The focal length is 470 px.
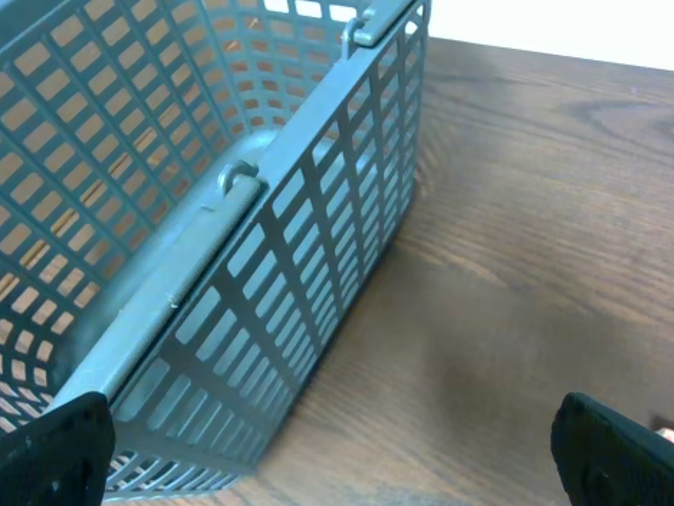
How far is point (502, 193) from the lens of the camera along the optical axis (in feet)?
1.607

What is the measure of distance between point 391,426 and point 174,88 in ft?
1.236

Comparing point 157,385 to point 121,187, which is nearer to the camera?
point 157,385

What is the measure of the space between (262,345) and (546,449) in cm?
24.1

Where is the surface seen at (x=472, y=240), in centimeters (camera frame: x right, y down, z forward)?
(13.3, -1.2, 46.4)

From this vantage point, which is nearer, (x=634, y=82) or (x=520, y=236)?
(x=520, y=236)

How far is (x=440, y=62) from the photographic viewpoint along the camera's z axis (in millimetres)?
623

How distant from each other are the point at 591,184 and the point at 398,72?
0.959 ft

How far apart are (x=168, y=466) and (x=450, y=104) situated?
502mm

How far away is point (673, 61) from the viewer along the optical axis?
53.8 cm

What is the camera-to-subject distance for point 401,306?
43.9 cm

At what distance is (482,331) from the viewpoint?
1.354 ft

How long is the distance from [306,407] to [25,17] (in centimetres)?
37.2

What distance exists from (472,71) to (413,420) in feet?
1.466

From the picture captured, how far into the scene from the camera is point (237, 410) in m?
0.274

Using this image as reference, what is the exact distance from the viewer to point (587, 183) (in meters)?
0.479

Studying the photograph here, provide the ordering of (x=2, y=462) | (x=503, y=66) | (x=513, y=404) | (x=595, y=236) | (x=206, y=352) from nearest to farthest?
(x=2, y=462) → (x=206, y=352) → (x=513, y=404) → (x=595, y=236) → (x=503, y=66)

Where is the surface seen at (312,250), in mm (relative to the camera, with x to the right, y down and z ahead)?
(-14, -1, 275)

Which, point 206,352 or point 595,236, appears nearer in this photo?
point 206,352

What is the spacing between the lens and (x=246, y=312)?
23.2 centimetres

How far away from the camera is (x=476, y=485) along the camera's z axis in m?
0.349

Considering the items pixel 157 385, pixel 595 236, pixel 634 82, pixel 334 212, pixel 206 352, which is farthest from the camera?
pixel 634 82

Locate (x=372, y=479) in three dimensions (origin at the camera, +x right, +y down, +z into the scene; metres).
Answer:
(0.028, 0.177, 0.364)
